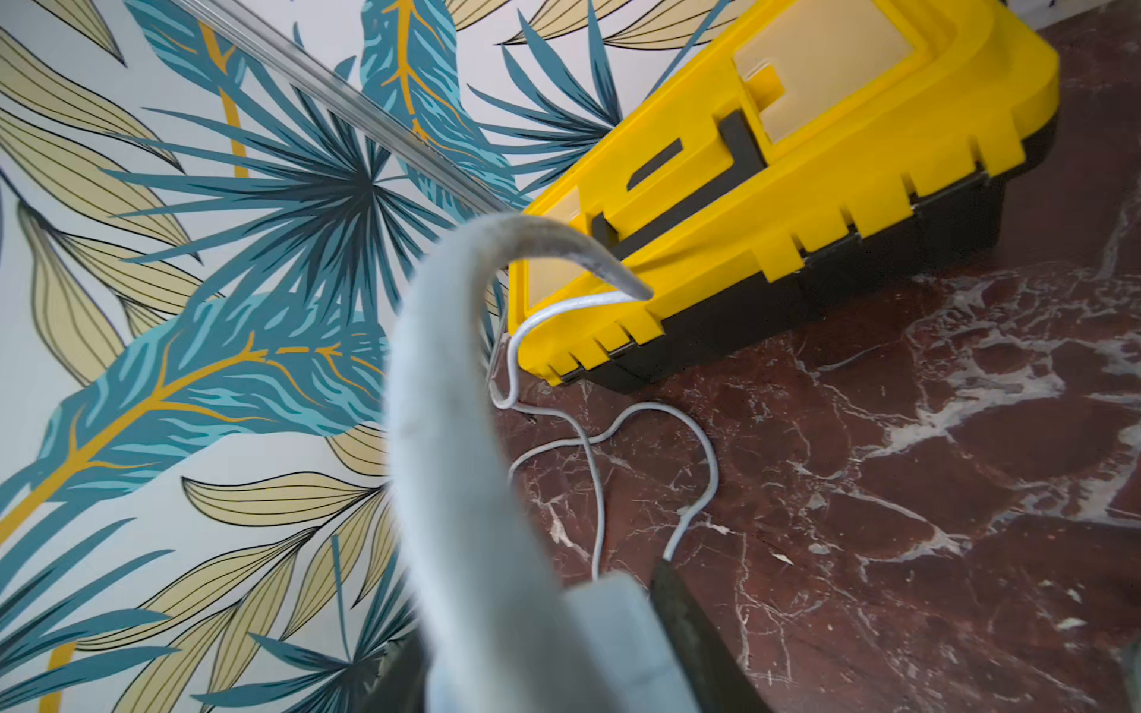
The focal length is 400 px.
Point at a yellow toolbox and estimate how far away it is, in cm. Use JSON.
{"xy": [806, 174], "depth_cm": 22.0}
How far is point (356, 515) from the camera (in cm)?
62.0
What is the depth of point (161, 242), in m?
0.48
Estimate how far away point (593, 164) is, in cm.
36.1
